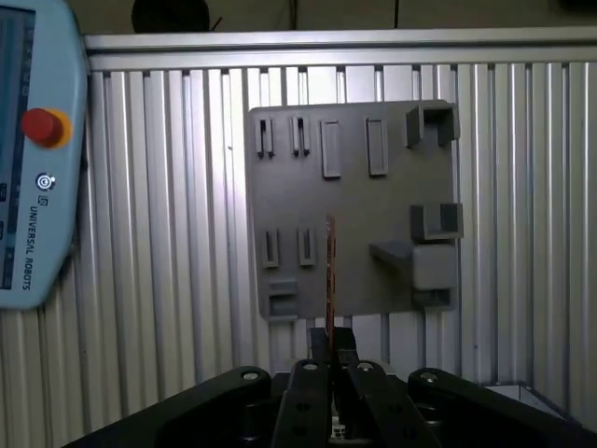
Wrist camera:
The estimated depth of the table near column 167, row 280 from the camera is 38 cm.
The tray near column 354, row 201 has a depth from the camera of 37 cm.
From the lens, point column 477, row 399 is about 10 cm away.
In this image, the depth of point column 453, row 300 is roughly 36 cm.
